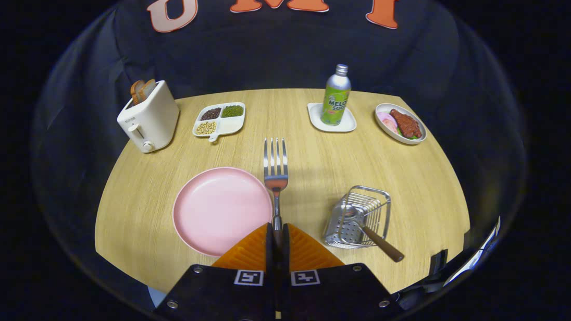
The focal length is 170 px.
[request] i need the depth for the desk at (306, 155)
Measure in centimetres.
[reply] approximately 40.8 centimetres
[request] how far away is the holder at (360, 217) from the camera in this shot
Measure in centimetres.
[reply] approximately 28.4 centimetres
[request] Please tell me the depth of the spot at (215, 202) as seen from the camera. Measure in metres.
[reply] approximately 0.319 metres
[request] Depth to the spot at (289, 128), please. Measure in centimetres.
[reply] approximately 47.0 centimetres
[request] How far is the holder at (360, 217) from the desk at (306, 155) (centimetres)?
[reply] approximately 20.7 centimetres
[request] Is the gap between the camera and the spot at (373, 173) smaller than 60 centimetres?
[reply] yes
